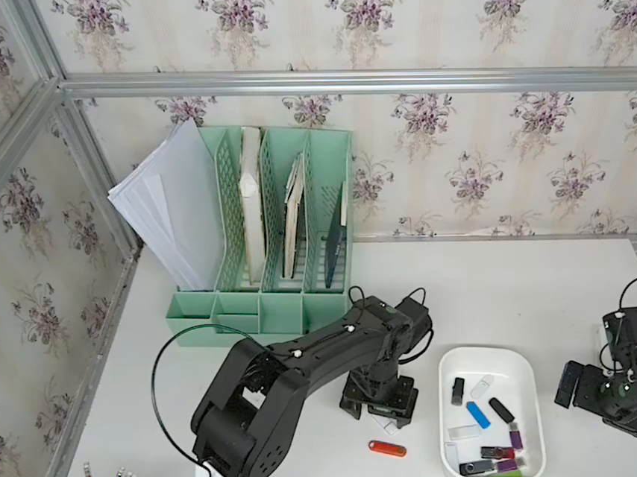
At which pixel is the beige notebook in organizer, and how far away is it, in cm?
(293, 228), 104.4 cm
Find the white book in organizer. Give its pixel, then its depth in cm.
(250, 185), 94.1 cm
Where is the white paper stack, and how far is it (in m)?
(171, 198), 0.965 m
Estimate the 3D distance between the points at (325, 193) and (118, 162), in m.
0.423
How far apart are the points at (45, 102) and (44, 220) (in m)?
0.200
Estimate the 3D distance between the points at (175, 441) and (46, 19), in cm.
77.8
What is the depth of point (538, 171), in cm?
116.2
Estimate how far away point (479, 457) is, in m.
0.901
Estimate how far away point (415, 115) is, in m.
1.059
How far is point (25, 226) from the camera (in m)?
0.908
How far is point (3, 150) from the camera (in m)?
0.802
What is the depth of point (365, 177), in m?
1.164
